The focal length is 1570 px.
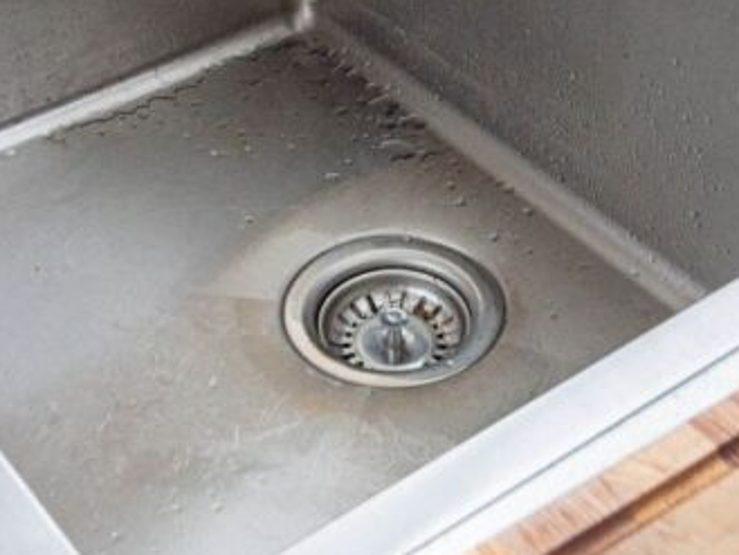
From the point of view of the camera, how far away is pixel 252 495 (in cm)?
86

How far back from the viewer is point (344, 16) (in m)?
1.13

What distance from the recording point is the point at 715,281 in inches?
36.8

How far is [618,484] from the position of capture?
19.6 inches

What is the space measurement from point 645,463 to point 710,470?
0.02 m

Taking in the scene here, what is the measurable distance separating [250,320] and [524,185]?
0.20 meters

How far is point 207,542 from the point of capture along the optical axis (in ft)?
2.72

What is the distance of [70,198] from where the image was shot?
3.40 ft

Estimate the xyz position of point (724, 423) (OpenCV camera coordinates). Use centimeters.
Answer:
(12, 5, 52)

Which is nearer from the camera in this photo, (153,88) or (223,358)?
(223,358)

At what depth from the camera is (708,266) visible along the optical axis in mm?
935

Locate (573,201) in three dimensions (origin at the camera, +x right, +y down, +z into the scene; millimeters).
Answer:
(130, -49, 1008)

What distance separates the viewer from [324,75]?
1.12m

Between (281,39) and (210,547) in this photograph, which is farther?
(281,39)

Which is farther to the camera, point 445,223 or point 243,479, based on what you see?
point 445,223

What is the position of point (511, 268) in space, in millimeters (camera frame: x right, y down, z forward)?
(90, -6, 1001)

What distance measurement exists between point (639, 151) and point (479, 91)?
0.46 ft

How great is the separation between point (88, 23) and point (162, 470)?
36 centimetres

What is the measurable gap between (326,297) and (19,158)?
24 cm

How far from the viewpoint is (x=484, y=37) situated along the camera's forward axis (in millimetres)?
1033

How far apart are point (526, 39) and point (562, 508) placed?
560mm
